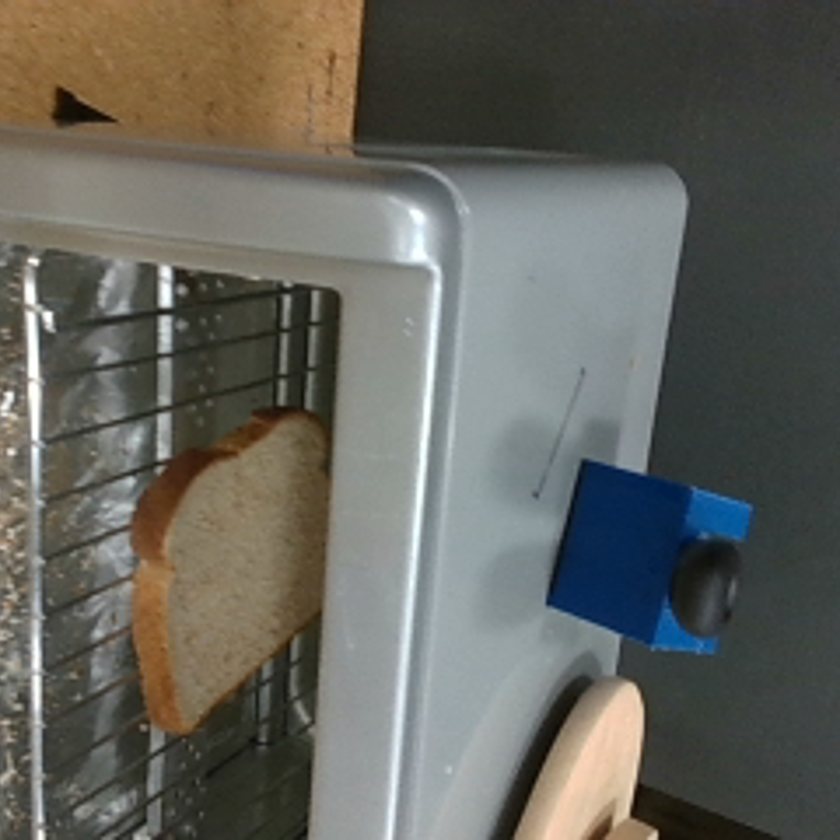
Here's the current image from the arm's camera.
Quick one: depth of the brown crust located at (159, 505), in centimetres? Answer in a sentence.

Relative to the camera, the brown crust located at (159, 505) sits at a depth of 34 centimetres.

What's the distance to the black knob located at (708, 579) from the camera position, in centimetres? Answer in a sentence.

The estimated depth of the black knob located at (708, 579) from the camera is 26 centimetres.

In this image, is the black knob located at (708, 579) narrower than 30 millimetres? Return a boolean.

true

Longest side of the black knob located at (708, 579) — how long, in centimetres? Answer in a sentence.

Along its longest axis, the black knob located at (708, 579) measures 2 centimetres.

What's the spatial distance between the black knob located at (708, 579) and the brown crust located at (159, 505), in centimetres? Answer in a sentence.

From the black knob located at (708, 579) to the brown crust located at (159, 505) it is 17 centimetres.

